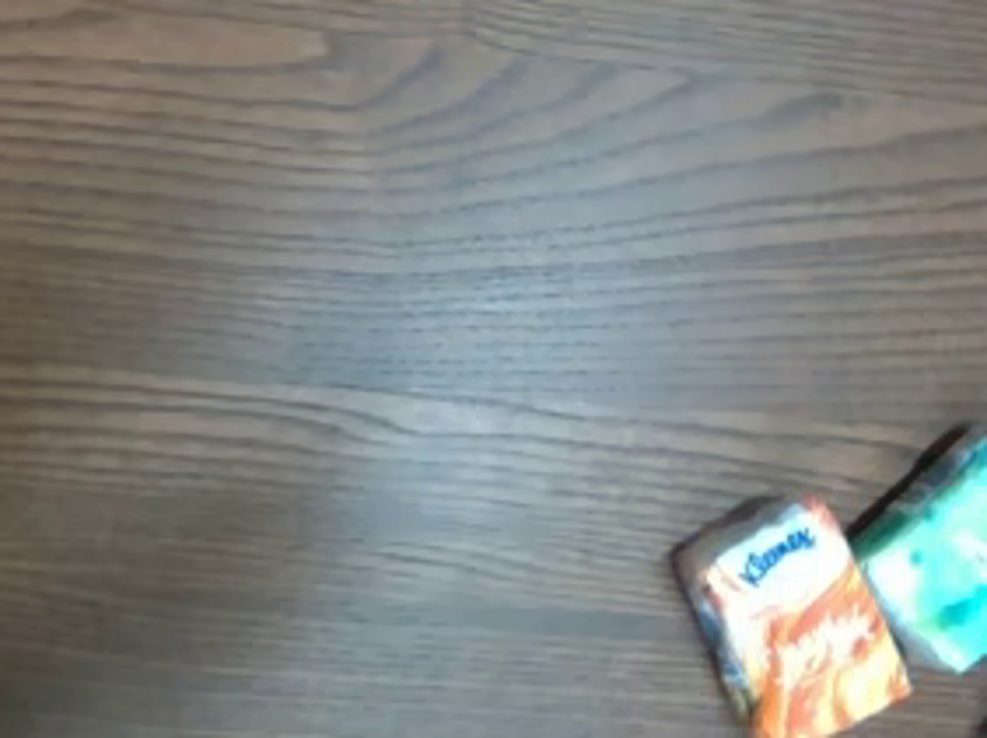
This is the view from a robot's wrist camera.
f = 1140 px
length the orange packet please
Options: 0.046 meters | 0.135 meters | 0.078 meters
Answer: 0.078 meters
